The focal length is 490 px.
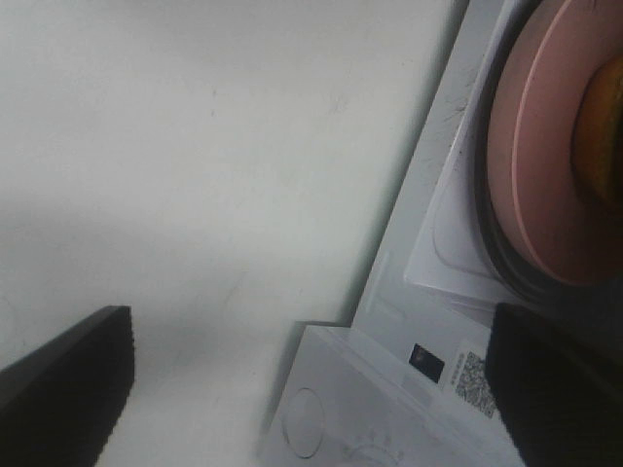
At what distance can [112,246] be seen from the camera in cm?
23.3

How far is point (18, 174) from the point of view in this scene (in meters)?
0.21

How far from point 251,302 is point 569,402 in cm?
21.1

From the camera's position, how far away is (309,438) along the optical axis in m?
0.26

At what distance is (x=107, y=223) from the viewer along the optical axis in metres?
0.23

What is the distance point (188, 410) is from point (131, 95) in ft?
0.56

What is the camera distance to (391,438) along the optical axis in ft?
0.73

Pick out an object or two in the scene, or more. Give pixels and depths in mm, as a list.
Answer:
- QR sticker (474, 377): 200 mm
- burger (602, 116): 307 mm
- plate (546, 165): 314 mm

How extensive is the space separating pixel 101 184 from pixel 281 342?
0.470ft

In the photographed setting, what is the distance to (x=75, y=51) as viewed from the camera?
210mm

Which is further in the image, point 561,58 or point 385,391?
point 561,58

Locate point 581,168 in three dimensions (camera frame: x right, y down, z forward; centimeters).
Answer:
(17.8, -3.0, 32.4)

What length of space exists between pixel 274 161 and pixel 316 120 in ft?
0.12

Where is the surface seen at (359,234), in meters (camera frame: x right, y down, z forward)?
(0.032, 0.014, 0.316)

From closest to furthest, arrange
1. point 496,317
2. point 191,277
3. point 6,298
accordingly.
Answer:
1. point 496,317
2. point 6,298
3. point 191,277

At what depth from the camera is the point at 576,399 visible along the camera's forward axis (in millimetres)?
87

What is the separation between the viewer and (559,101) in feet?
1.01
